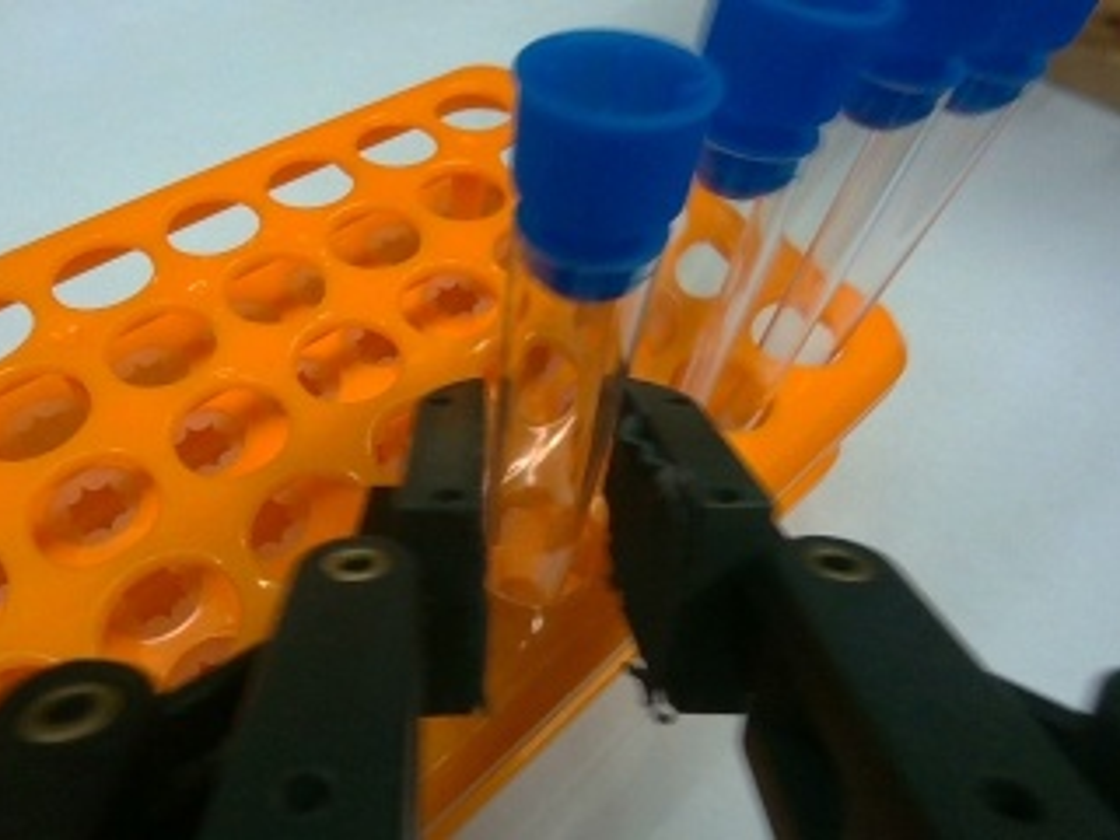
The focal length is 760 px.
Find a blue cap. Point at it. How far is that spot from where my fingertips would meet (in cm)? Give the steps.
Where the fingertips would meet: pixel (544, 471), depth: about 11.4 cm
Blue cap: pixel (621, 92), depth: about 5.6 cm
Forward = object depth - fingertip depth = 5.6 - 11.4 = -5.8 cm
Right of the fingertips: about 0.1 cm
Down from the fingertips: about -3.2 cm
Straight-line distance = sqrt(forward^2 + right^2 + down^2) = sqrt((-5.8)^2 + 0.1^2 + (-3.2)^2) = 6.6 cm
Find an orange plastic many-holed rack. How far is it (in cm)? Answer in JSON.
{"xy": [61, 449], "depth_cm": 11.7}
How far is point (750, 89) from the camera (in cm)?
6.8
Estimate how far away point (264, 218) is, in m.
0.15
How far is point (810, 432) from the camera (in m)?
0.13
